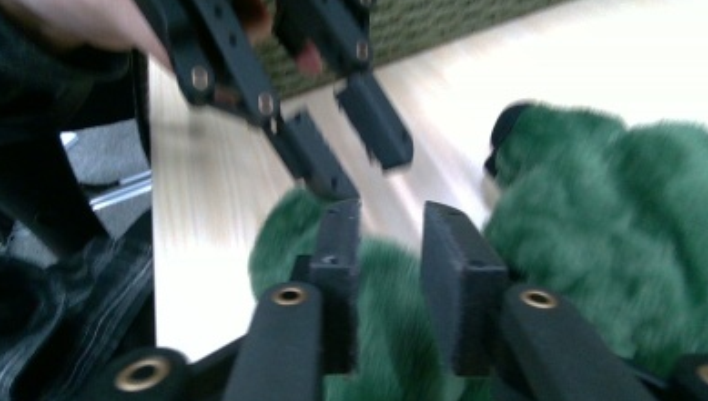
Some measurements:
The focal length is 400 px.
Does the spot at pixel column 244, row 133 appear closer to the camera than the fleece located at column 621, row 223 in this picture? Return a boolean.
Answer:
false
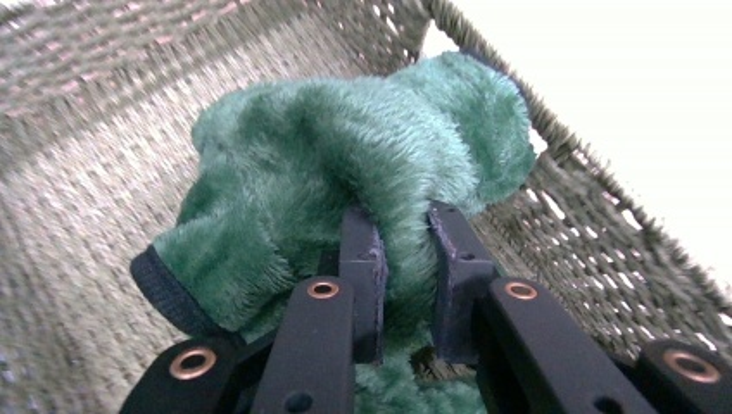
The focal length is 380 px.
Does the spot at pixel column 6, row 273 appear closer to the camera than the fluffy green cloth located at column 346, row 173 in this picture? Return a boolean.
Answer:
false
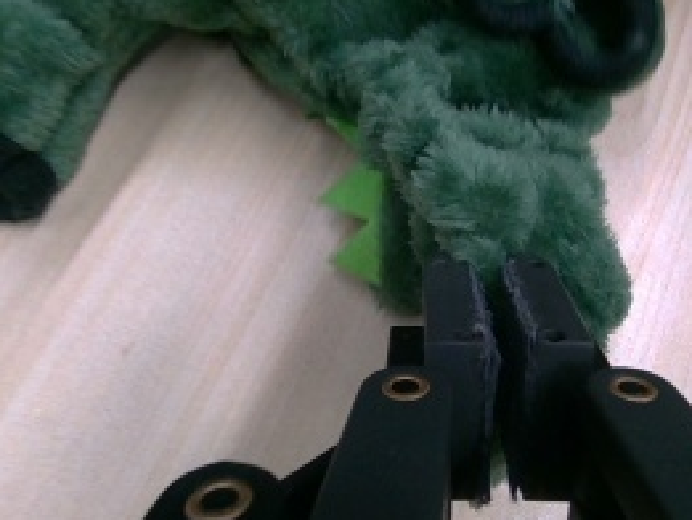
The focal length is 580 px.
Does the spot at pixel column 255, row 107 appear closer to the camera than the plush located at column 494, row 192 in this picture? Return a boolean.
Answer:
false
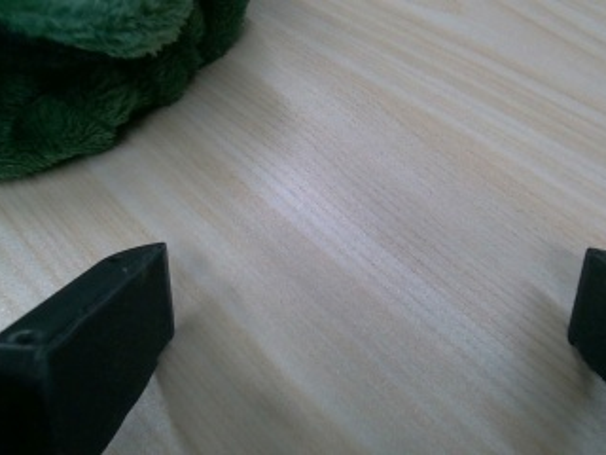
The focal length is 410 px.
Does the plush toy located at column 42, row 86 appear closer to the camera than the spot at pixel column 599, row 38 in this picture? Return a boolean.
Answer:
true
